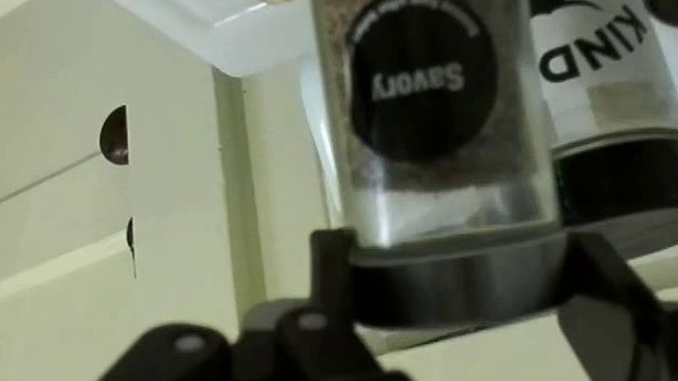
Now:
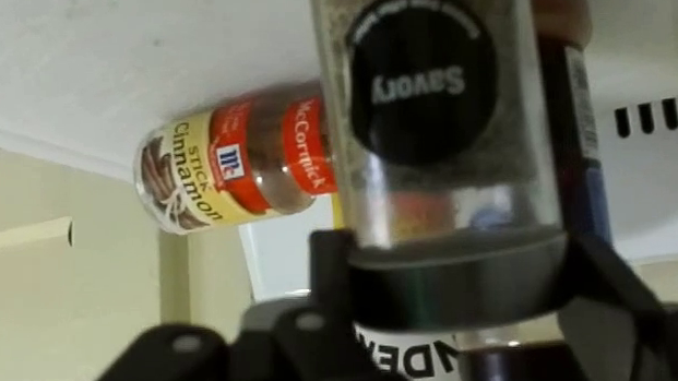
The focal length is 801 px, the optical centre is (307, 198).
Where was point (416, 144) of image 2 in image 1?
moved
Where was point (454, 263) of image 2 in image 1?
moved
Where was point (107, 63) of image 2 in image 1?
out of view
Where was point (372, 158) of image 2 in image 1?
moved
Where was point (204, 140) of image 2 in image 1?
out of view
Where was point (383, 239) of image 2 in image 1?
moved
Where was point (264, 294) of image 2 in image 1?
hidden
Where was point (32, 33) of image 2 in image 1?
out of view
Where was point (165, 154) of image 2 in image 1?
out of view
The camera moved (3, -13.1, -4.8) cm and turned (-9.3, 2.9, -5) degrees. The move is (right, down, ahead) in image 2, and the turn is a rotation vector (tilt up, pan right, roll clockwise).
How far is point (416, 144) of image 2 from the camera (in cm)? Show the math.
Match in image 1: it moved, so can't triangulate
Depth by eye ≈ 14.5 cm
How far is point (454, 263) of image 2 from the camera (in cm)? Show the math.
Match in image 1: it moved, so can't triangulate
Depth by eye ≈ 14.1 cm
